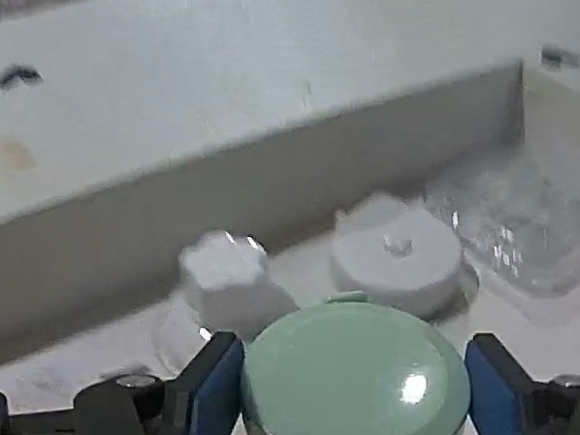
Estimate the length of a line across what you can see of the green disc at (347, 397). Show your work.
Actual size ≈ 4.2 cm
Opposite edges: (242, 397), (469, 397)
Size in pixels = 469 - 242 = 227 px
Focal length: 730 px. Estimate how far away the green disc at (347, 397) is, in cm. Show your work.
Distance from the camera = focal length * actual size / size in pixels = 730 * 4.2 / 227 = 13.5 cm
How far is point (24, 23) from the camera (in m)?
0.470
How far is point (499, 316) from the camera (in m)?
0.273
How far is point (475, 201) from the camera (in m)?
0.314
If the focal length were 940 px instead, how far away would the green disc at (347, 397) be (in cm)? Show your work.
Distance from the camera = focal length * actual size / size in pixels = 940 * 4.2 / 227 = 17.4 cm
